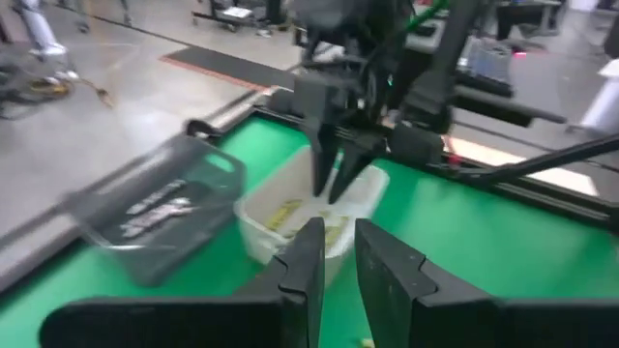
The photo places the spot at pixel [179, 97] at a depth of 2.50 m.
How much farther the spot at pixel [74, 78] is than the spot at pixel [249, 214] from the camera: 2.10 m.
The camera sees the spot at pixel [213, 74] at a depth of 2.87 m.
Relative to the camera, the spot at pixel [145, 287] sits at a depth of 0.37 m.
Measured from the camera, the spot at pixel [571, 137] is 2.57 m away.
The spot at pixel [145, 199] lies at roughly 0.47 m from the camera.
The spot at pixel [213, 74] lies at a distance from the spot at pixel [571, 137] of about 3.13 m.
